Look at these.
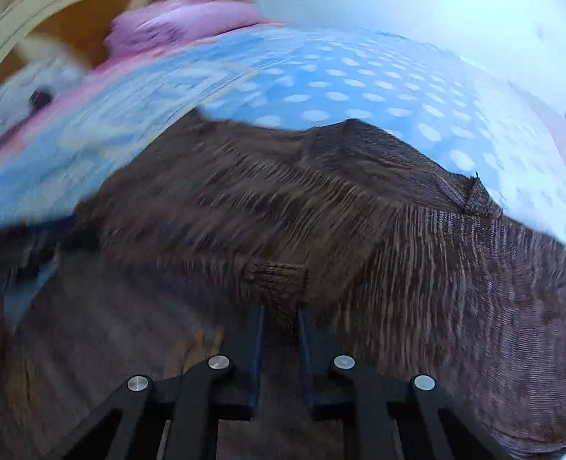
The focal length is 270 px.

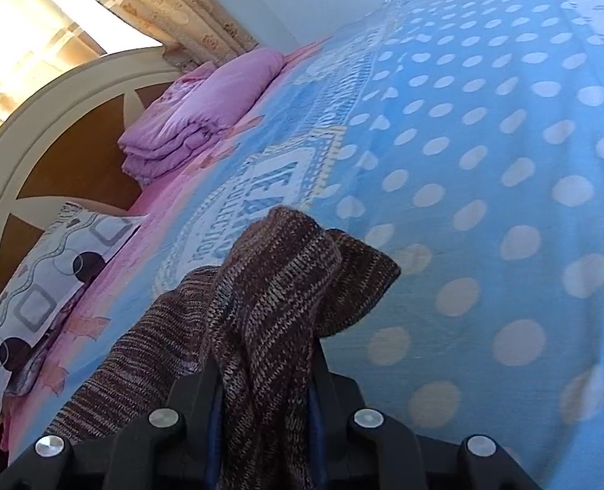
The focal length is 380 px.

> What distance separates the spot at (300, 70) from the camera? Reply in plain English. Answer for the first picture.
Seen from the camera, the spot at (300, 70) lies at a depth of 40 centimeters.
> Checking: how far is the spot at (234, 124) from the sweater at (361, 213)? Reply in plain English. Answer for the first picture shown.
The spot at (234, 124) and the sweater at (361, 213) are 18 centimeters apart.
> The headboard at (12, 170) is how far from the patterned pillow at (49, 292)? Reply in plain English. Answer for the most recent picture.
Going straight from the patterned pillow at (49, 292) to the headboard at (12, 170) covers 53 centimeters.
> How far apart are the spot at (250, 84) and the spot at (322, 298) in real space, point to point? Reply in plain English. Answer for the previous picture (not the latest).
The 3D distance between the spot at (250, 84) and the spot at (322, 298) comes to 34 centimeters.
